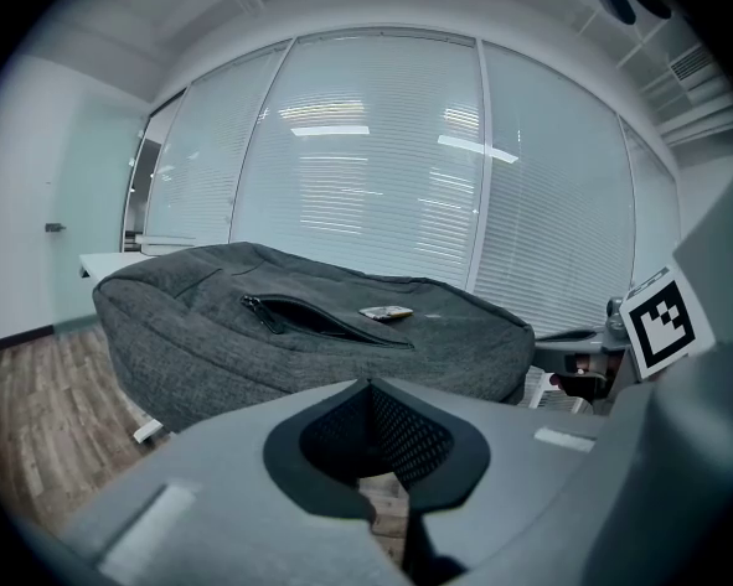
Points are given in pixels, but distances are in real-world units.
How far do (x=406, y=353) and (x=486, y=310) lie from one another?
0.557 ft

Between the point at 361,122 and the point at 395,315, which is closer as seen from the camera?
the point at 395,315

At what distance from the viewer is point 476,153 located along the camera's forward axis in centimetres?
59.0

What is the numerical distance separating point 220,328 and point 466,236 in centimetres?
77.4

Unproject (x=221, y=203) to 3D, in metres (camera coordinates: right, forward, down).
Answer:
(-0.752, 0.773, -0.459)

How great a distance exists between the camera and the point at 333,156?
67.7 centimetres

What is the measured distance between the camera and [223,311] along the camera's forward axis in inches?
4.64

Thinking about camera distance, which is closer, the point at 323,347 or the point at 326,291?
the point at 323,347

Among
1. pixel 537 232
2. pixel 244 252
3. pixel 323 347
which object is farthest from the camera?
pixel 537 232

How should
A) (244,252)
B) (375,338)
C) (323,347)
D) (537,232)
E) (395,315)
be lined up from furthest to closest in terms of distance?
(537,232)
(244,252)
(395,315)
(375,338)
(323,347)

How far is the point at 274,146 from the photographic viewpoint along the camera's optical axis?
2.297 ft

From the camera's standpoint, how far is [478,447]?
4.5cm

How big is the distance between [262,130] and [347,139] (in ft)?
1.58

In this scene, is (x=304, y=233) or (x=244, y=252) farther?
(x=304, y=233)

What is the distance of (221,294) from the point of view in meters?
0.13

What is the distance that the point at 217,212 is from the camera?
78.3cm

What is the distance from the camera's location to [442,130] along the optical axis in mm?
595

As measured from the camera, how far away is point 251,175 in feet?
2.42

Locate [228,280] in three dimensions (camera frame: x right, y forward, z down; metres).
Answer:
(-0.127, 0.150, -0.011)

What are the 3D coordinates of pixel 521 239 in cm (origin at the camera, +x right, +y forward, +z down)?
(63.2, 61.7, -21.6)

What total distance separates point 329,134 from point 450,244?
27.71 inches

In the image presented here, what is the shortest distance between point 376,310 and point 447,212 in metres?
0.60

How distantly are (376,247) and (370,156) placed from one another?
380 millimetres
